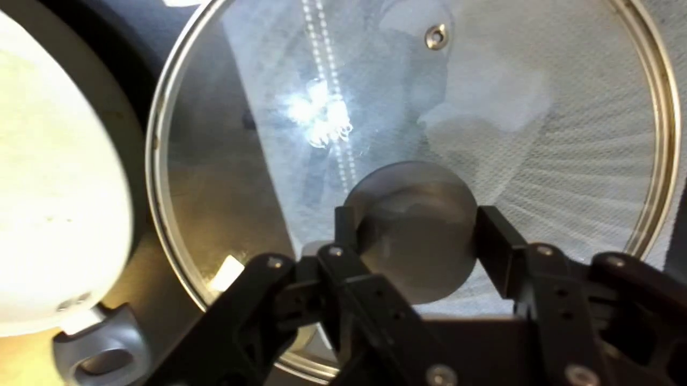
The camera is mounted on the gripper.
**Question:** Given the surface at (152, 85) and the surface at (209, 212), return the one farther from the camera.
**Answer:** The surface at (209, 212).

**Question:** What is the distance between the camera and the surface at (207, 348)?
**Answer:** 0.084 m.

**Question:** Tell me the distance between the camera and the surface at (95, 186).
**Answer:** 0.315 m.

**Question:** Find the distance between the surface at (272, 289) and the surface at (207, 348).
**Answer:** 0.025 m.

